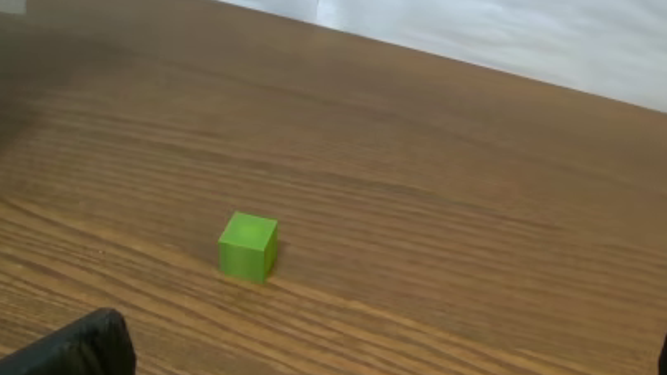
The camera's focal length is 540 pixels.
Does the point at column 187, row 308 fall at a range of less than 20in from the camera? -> yep
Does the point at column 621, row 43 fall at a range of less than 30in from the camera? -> yep
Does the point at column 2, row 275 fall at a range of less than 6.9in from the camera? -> nope
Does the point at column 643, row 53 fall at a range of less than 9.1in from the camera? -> nope
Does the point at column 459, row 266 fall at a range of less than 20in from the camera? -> yep
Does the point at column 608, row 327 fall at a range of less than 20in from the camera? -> yep
